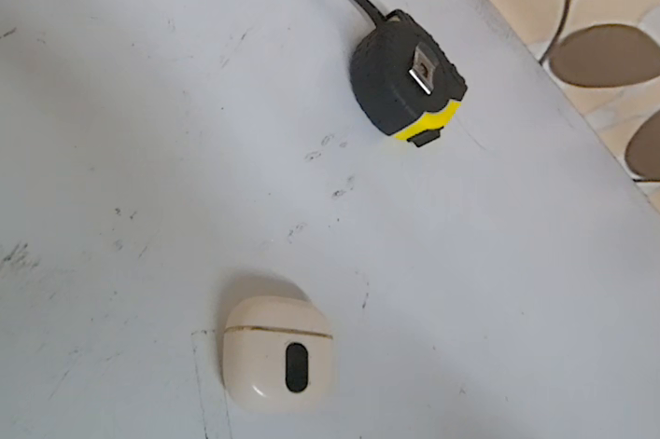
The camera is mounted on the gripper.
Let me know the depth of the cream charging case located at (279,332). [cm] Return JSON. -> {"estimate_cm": 26.9}
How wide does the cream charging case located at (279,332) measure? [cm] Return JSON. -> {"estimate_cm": 5.0}
